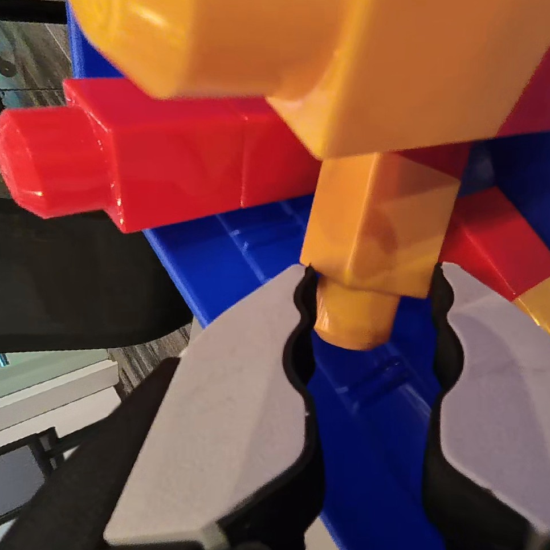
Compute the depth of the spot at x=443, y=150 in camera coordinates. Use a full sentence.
The camera sees the spot at x=443, y=150 at a depth of 12.1 centimetres.

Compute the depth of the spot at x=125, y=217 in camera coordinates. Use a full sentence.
The camera sees the spot at x=125, y=217 at a depth of 14.3 centimetres.

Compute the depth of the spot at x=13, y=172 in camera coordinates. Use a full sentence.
The camera sees the spot at x=13, y=172 at a depth of 13.0 centimetres.

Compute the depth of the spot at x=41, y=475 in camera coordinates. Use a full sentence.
The camera sees the spot at x=41, y=475 at a depth of 130.9 centimetres.

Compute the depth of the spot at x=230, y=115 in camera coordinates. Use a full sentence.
The camera sees the spot at x=230, y=115 at a depth of 14.3 centimetres.

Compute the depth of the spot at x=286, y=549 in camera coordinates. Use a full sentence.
The camera sees the spot at x=286, y=549 at a depth of 9.6 centimetres.

